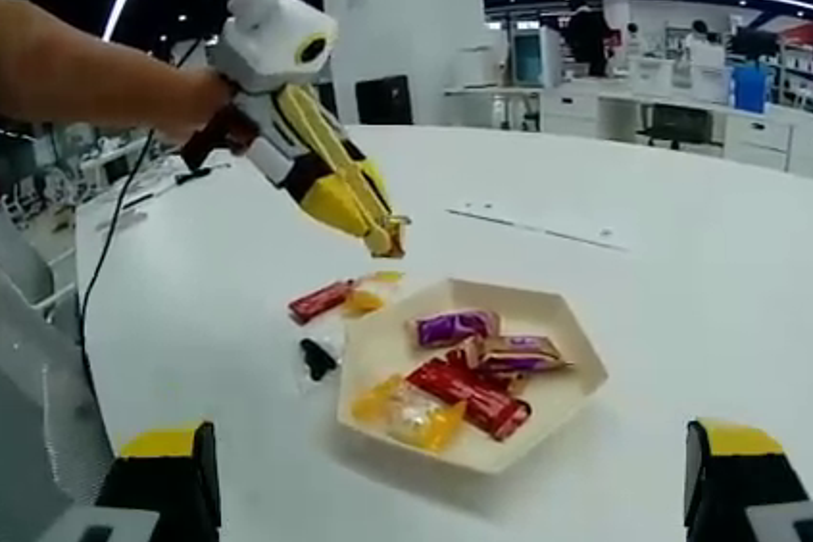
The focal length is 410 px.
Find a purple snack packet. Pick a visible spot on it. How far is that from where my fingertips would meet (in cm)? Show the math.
Where the fingertips would meet: at (486, 413), depth ≈ 12.8 cm
Purple snack packet: at (444, 329), depth ≈ 34.8 cm
Ahead = object depth − fingertip depth = 34.8 − 12.8 = 22.0 cm
Right of the fingertips ≈ -1.8 cm
Down from the fingertips ≈ 1.5 cm
Straight-line distance = √(ahead² + right² + down²) = √(22.0² + (-1.8)² + 1.5²) = 22.1 cm
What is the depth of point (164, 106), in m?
0.234
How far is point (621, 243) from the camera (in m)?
0.510
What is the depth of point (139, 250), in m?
0.655
